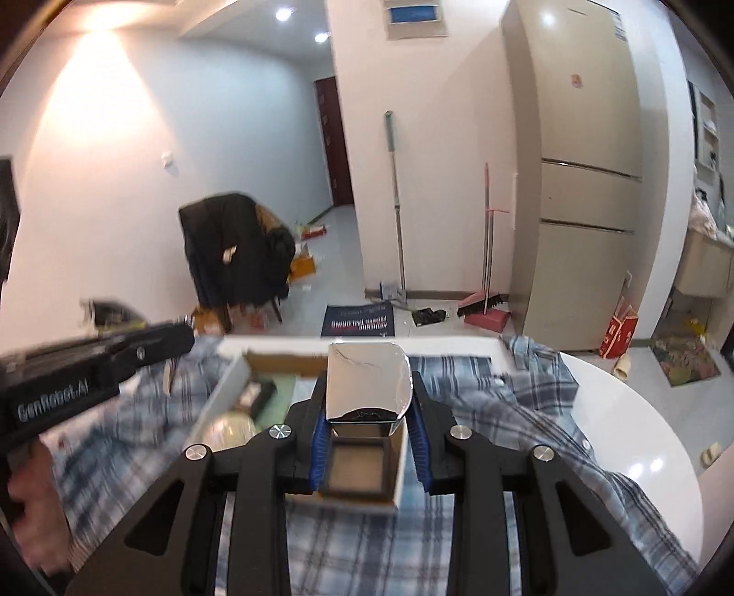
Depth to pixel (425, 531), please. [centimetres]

19.6 centimetres

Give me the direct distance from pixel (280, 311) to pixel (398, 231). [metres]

0.985 metres

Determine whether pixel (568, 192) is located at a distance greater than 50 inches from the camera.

no

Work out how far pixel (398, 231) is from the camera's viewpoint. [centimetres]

157.3 centimetres

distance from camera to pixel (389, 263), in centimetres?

175.1 centimetres

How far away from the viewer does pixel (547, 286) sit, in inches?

42.1 inches

